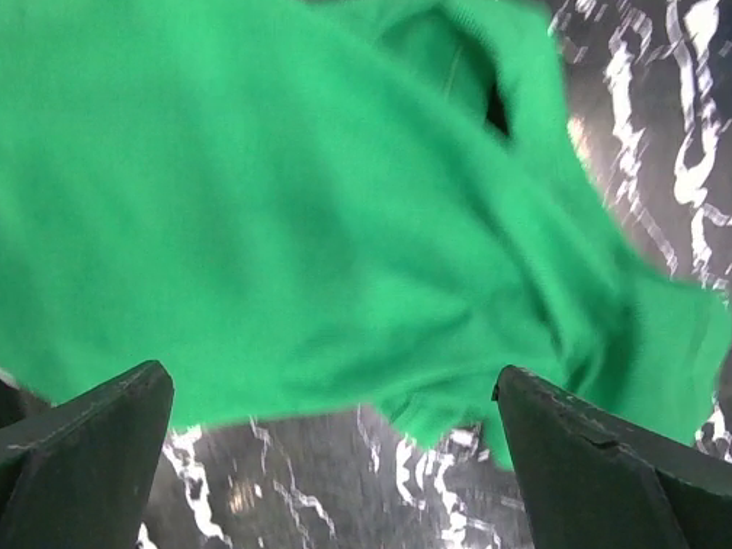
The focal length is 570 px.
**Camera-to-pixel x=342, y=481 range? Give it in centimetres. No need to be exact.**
roughly 29 cm

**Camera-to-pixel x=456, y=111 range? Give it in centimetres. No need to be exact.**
roughly 23 cm

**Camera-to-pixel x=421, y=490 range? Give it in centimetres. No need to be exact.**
roughly 30 cm

